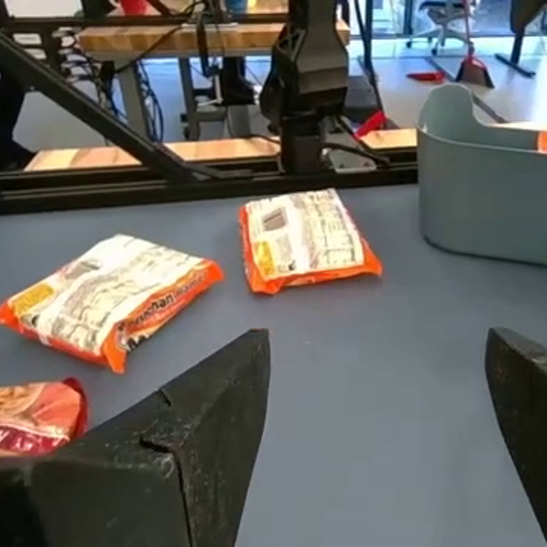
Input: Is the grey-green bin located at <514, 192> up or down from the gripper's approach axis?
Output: down
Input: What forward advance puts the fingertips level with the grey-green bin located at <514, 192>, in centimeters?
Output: 31.2 cm
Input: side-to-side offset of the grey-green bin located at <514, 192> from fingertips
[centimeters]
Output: right 12.8 cm
